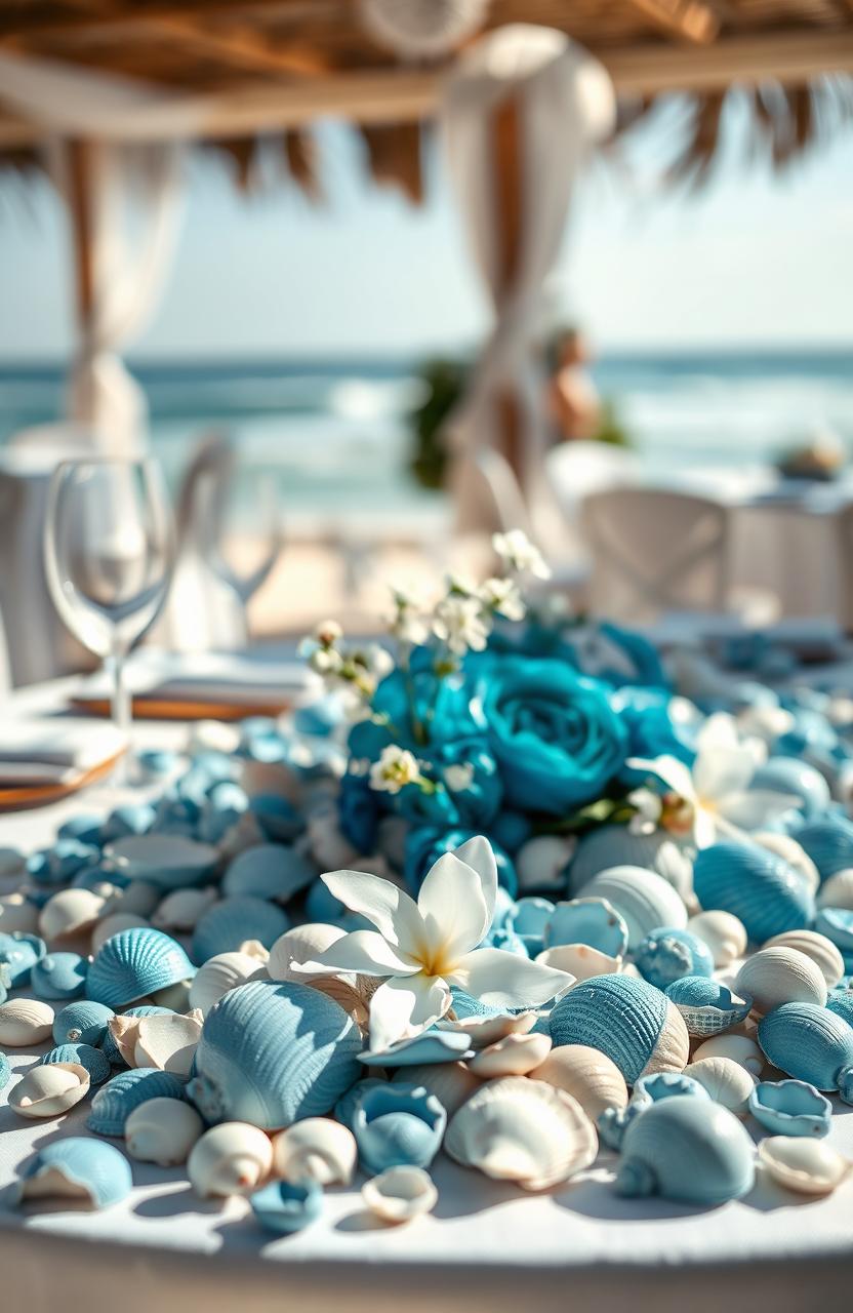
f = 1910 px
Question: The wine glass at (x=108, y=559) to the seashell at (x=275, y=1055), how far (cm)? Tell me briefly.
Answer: The distance is about 43.8 cm.

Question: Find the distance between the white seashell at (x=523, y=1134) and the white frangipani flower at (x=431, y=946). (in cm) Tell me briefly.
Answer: About 11.2 cm.

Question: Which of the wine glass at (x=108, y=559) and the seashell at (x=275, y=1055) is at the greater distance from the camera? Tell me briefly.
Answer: The wine glass, I'd say.

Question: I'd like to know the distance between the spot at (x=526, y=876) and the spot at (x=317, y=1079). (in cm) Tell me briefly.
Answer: approx 22.9 cm

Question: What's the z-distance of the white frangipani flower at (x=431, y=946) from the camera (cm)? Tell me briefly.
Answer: Somewhere near 76.5 cm.

